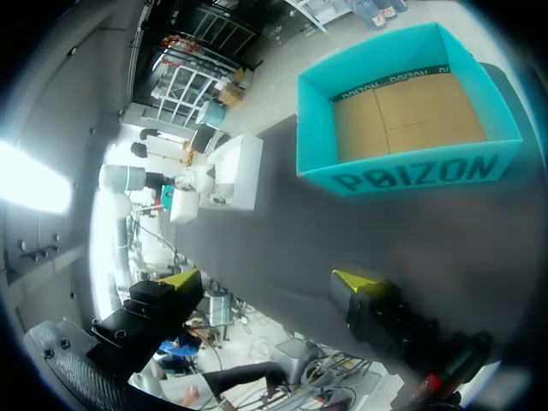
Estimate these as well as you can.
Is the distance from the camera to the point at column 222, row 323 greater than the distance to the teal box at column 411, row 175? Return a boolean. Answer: true
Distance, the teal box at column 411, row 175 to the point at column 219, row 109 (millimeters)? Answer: 3975 millimeters
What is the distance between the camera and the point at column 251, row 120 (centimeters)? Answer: 249.5 centimeters
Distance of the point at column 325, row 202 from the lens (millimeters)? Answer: 441 millimeters
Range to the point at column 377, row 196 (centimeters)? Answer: 33.6 centimeters
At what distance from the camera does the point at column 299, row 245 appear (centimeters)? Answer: 48.4 centimeters
